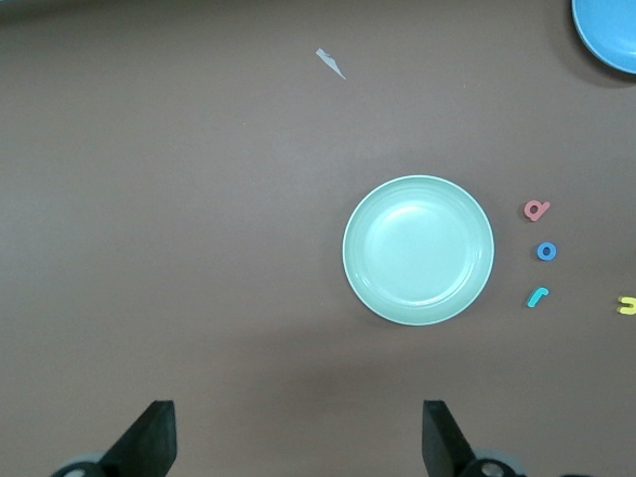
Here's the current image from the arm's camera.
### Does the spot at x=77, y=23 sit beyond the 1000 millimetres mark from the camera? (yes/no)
no

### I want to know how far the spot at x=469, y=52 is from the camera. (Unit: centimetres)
about 55.7 centimetres

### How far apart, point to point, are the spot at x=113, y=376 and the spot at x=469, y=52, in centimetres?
about 67.1 centimetres

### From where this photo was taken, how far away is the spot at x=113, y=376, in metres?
about 0.602 metres

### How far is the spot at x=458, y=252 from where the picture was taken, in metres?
about 0.559 metres

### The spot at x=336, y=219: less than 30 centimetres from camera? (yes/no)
no

